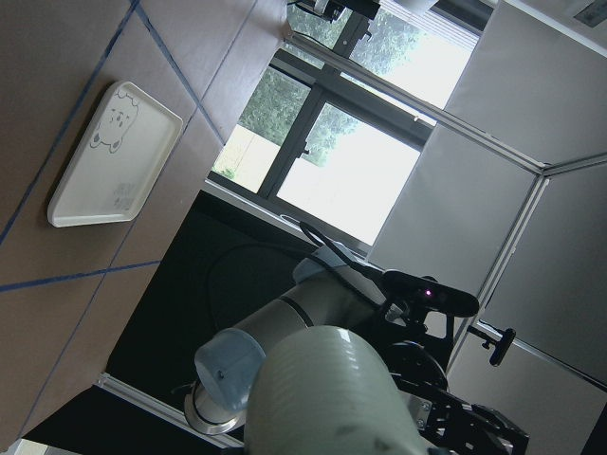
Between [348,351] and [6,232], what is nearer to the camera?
[348,351]

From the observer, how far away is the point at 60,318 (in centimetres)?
79.8

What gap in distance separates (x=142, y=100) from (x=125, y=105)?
4.6 centimetres

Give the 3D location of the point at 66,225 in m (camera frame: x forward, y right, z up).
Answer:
(0.621, -0.334, 0.007)

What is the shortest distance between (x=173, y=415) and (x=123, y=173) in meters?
0.859

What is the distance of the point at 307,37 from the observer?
1.344 meters

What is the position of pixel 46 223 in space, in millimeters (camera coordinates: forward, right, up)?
(591, -345, 9)

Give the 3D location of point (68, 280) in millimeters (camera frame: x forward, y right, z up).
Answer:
(750, -400, -85)

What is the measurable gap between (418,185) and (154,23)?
2.142m

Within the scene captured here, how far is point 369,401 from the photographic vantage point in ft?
0.477

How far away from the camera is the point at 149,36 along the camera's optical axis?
601mm

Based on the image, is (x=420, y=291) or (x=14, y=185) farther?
(x=14, y=185)

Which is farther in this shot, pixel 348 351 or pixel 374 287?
pixel 374 287

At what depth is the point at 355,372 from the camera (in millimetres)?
159

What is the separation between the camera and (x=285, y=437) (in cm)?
13.3

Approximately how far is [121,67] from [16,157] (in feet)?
0.611

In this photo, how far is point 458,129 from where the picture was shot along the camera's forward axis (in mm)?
1360

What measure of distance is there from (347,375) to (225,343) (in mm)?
301

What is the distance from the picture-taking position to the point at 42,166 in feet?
1.700

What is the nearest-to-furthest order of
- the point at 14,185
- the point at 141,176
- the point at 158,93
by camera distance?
the point at 14,185, the point at 158,93, the point at 141,176

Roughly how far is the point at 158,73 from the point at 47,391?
712mm

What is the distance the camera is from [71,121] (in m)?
0.531

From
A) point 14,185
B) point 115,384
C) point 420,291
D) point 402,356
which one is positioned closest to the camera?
point 402,356
